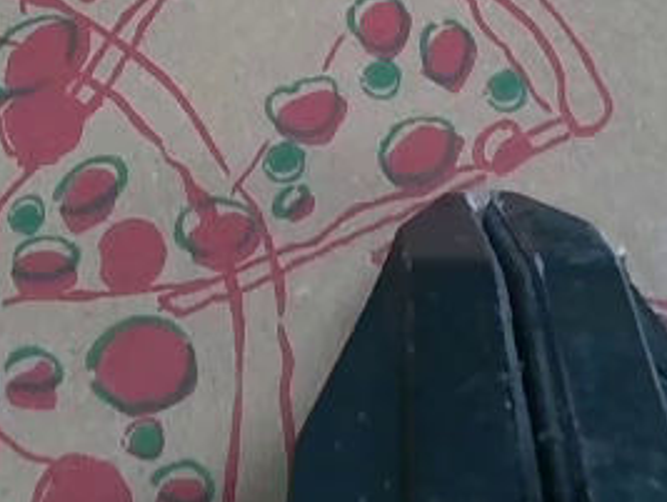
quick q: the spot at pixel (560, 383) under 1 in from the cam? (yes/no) No.
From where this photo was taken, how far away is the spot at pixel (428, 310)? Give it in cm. 7.3 cm.
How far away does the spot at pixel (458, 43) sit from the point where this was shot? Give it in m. 0.109 m.
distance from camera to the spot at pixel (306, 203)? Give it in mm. 107 mm.
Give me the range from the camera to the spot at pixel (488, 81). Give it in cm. 10.7 cm.
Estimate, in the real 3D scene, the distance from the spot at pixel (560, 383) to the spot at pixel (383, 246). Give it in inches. 1.6 in.
